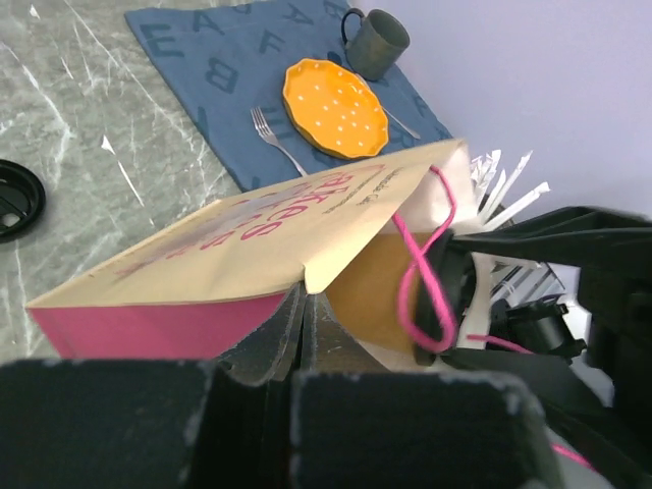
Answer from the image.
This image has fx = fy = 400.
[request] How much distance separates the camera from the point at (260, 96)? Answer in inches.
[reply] 23.4 in.
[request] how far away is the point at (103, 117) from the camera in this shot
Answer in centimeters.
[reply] Looks like 46.6 cm.
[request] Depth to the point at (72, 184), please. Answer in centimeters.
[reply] That's 41.9 cm.
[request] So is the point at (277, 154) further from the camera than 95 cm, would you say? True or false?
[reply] false
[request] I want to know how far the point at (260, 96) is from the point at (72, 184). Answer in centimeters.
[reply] It's about 29.2 cm.
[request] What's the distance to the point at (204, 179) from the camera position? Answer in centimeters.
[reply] Somewhere near 49.9 cm.
